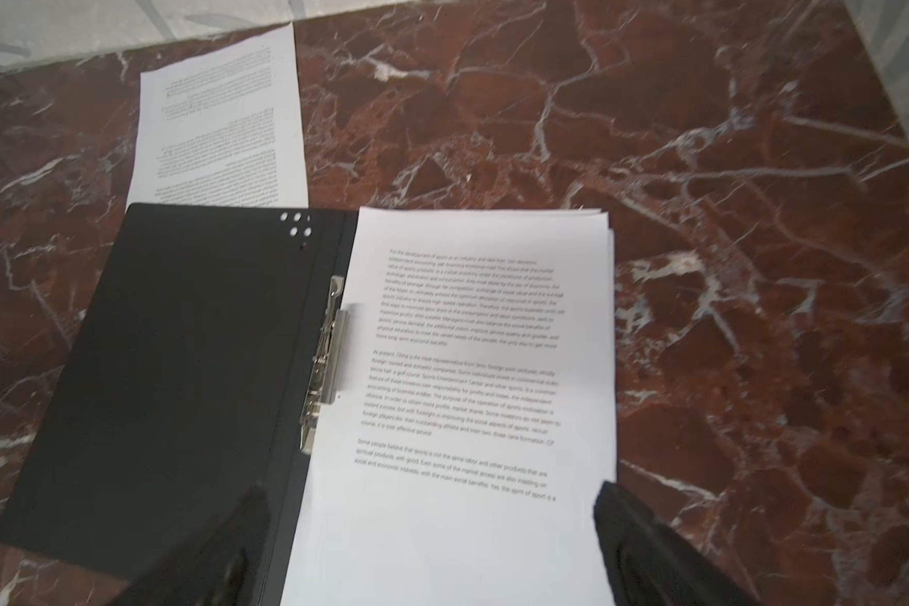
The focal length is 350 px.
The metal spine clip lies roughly 0.203m from the fingertips.
